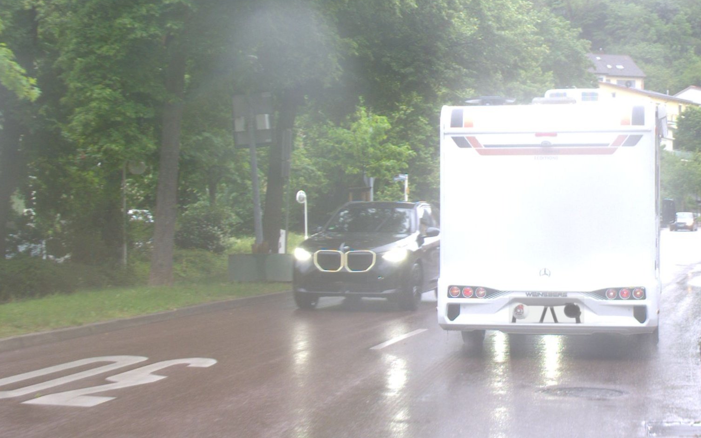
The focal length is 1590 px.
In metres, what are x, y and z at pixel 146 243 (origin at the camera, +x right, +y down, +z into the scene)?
(-4.84, 0.58, 37.82)

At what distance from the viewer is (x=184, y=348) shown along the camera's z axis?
17.3 m

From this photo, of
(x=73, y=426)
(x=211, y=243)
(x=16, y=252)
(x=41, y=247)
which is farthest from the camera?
(x=211, y=243)

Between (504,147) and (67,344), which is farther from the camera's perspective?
(67,344)

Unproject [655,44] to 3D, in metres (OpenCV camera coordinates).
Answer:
(2.99, -1.70, 15.57)

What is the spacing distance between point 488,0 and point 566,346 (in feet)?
59.9

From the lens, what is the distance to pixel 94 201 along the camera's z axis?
36.7 m

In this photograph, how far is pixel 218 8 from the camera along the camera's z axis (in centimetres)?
2514

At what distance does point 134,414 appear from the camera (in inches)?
477

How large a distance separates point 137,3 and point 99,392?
12.6 metres

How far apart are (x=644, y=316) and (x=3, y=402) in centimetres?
642

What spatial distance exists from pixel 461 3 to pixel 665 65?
16.0 metres

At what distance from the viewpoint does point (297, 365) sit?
15893 mm

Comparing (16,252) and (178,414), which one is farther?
(16,252)

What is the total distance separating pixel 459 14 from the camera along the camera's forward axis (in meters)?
30.8

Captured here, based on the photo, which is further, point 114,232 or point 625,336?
point 114,232

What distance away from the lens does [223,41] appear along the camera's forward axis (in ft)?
79.4

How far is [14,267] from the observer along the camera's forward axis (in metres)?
31.5

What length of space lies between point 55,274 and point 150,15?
30.2 ft

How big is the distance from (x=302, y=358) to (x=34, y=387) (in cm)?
359

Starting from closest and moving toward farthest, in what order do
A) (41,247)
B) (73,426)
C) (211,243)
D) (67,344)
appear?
1. (73,426)
2. (67,344)
3. (41,247)
4. (211,243)

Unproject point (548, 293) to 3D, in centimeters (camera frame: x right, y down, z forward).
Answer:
(196, 73, 1571)

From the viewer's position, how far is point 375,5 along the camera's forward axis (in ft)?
87.7
